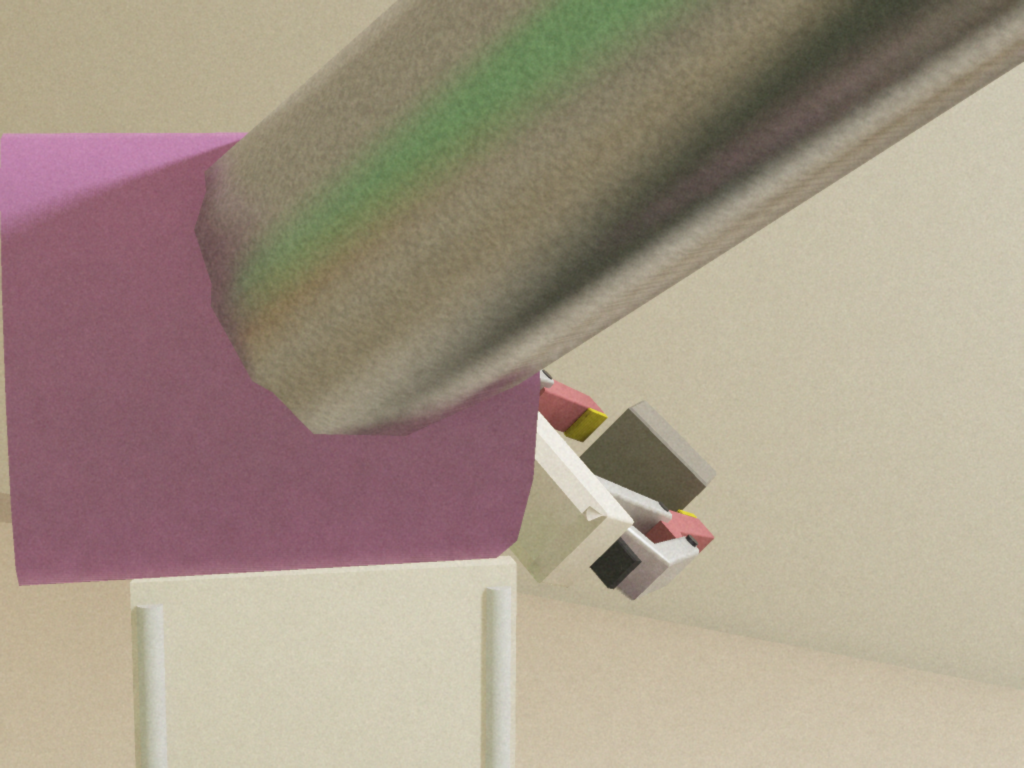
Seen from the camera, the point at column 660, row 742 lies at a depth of 386cm.
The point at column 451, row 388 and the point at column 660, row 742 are 357cm apart.
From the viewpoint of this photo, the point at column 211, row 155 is 41cm away.
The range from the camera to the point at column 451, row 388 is 38cm.
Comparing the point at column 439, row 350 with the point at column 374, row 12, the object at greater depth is the point at column 374, row 12.
